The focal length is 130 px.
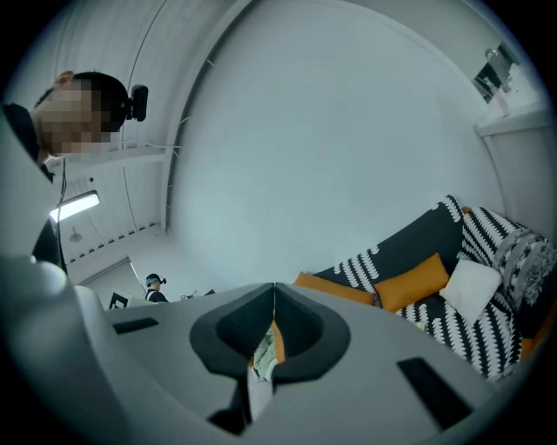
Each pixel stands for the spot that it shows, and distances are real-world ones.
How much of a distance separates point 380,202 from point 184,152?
6.781 feet

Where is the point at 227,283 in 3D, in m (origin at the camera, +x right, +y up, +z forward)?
(-0.712, -0.873, 1.698)

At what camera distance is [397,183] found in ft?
1.61

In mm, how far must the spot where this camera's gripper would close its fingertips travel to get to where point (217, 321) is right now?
58

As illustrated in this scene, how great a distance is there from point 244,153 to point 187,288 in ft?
8.05

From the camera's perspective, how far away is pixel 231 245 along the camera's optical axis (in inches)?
52.61

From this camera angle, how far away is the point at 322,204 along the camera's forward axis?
0.73m

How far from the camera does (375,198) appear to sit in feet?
1.88

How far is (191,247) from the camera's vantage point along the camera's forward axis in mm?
2002

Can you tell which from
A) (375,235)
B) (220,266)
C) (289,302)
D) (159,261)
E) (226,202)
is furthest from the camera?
(159,261)

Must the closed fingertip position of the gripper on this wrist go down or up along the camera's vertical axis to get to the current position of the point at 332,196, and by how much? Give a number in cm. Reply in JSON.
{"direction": "up", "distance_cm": 19.4}

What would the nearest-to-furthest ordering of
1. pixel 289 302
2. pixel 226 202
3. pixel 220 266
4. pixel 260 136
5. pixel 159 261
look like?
1. pixel 289 302
2. pixel 260 136
3. pixel 226 202
4. pixel 220 266
5. pixel 159 261

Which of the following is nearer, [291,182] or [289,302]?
[289,302]

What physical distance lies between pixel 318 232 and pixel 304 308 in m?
0.77

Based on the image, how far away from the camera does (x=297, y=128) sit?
65.4cm

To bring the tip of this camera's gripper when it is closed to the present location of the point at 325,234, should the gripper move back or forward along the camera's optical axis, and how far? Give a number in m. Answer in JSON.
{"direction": "forward", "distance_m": 0.669}

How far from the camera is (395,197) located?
1.689ft

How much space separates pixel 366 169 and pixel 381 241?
390 millimetres

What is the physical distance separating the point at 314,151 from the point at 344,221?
16.59 inches

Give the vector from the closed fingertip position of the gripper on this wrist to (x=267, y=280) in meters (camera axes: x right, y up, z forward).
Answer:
(-0.091, -0.508, 1.100)

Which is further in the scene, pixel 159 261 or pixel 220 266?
pixel 159 261

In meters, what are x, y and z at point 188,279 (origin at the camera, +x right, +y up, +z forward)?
(-1.676, -1.073, 2.074)

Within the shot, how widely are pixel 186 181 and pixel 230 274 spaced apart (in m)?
1.34

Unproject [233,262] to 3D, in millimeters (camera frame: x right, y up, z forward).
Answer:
(-500, -451, 1413)

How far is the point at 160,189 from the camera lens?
1906 millimetres

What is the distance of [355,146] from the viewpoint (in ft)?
1.78

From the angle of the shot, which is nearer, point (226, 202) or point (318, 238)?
point (318, 238)
